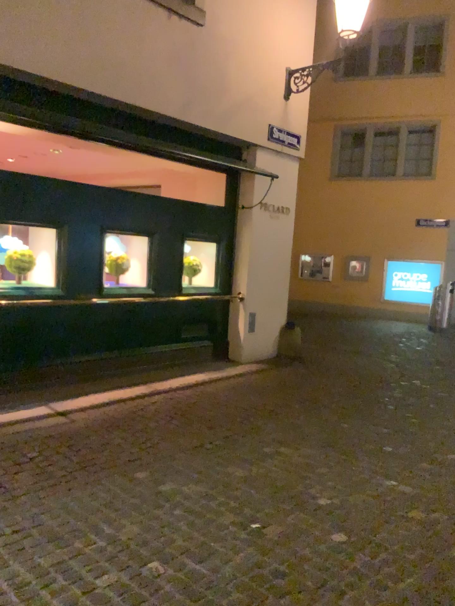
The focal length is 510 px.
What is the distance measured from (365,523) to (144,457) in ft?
5.45

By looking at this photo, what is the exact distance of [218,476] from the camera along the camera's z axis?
3.55 m

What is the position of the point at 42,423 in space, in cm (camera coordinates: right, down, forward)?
(-156, 108, 432)

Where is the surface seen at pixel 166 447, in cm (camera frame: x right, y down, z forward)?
(-48, 120, 403)

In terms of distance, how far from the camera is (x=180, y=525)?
2.87m

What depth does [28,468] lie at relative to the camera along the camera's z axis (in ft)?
11.5

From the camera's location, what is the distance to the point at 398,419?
493 centimetres

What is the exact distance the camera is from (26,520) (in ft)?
9.39

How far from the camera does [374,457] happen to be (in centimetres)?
400

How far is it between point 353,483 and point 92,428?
218 centimetres

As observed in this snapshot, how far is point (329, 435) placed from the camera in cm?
445

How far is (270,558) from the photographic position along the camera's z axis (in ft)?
8.47

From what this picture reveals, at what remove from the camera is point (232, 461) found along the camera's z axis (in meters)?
3.81

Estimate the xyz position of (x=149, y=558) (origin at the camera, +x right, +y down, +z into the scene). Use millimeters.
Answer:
(-386, 1310, 2537)
